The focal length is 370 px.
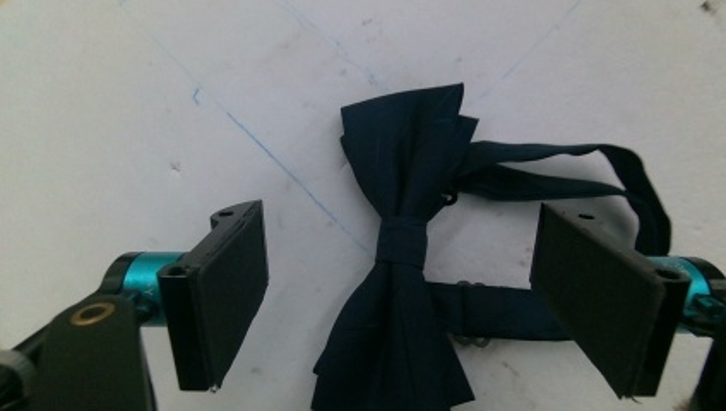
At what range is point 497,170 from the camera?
14.2 centimetres

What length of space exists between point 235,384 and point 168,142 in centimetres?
10.5

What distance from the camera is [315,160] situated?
15.4cm

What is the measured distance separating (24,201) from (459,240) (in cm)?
18.9

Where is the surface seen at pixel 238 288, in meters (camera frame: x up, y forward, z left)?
(-0.019, 0.085, 0.028)

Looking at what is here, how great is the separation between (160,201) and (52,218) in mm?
50

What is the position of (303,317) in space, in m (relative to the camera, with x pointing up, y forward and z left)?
(-0.043, 0.142, 0.023)

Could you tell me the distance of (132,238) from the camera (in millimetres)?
155

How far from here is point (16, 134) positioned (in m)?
0.17

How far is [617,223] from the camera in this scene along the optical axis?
13.3cm

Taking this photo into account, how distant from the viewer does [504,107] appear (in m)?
0.15

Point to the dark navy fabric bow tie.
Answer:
(410,283)

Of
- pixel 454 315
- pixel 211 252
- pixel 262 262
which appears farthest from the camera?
pixel 454 315

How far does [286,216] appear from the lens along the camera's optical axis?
15.1 centimetres

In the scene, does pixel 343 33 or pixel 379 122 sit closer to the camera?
pixel 379 122

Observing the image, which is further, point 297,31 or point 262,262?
point 297,31

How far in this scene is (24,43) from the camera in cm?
18.1

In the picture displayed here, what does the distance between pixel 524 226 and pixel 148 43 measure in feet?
0.61
